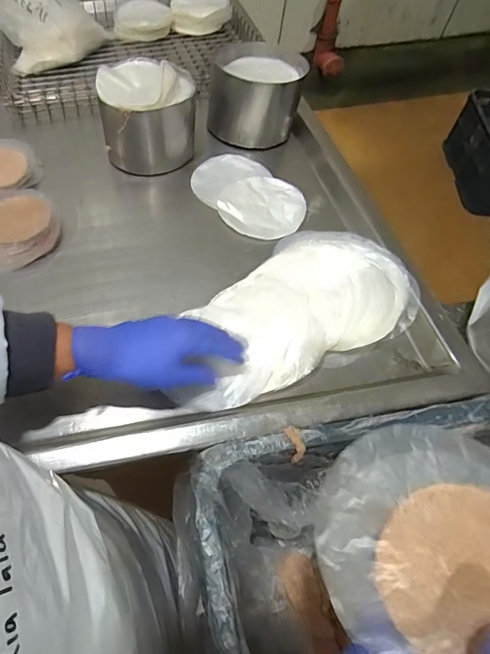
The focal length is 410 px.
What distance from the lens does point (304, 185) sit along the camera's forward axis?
0.743 meters

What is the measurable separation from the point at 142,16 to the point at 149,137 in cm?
50.0

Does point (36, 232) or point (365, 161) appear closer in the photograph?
point (36, 232)

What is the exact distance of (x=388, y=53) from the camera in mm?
2358

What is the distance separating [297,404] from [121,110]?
0.450 meters

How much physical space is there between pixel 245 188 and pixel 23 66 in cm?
55.3

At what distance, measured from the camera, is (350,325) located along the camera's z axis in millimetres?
481

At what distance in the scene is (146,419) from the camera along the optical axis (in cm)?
42.9

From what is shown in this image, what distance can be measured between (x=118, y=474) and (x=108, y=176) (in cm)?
44.6

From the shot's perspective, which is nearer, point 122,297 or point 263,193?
point 122,297

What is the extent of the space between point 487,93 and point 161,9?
1784 millimetres

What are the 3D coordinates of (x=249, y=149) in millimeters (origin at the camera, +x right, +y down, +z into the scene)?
(-1, -299, 679)

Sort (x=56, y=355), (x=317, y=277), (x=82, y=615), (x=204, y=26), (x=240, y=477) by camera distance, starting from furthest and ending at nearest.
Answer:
(x=204, y=26) > (x=317, y=277) > (x=240, y=477) > (x=56, y=355) > (x=82, y=615)

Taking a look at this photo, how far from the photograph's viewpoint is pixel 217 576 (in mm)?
335

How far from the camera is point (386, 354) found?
506 mm

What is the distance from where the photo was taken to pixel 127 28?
0.814 meters

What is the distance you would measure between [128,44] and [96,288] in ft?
2.211

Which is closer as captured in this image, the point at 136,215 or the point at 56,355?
the point at 56,355

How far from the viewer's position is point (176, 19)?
85.8 cm

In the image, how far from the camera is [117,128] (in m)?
0.554

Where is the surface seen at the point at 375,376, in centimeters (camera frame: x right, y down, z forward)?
(13.4, 5.0, 49.2)

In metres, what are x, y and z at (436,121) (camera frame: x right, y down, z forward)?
(0.863, -0.982, 2.069)

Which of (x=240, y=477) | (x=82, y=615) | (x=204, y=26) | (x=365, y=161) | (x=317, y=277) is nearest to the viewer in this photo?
(x=82, y=615)
